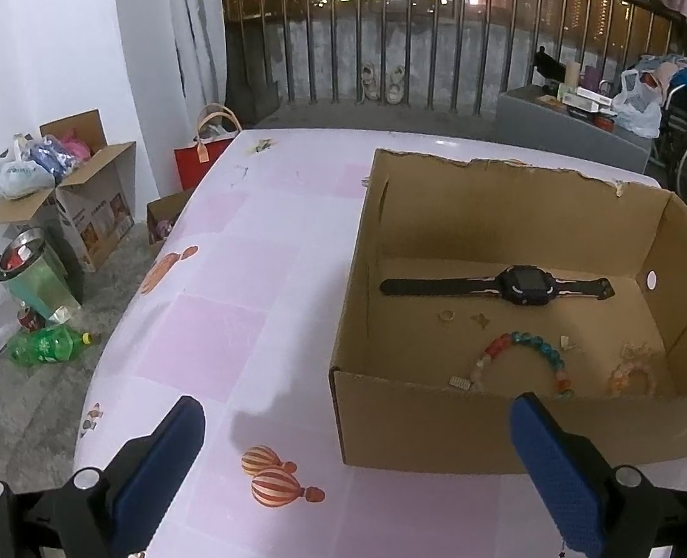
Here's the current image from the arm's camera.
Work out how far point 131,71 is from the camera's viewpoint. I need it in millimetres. 926 mm.
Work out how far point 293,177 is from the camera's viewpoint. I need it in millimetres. 513 mm.
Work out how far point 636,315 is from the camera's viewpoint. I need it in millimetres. 300 mm.
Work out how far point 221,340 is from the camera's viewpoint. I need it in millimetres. 308 mm.
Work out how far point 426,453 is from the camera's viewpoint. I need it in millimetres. 196 mm.
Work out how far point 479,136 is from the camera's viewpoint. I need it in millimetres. 1829 mm.
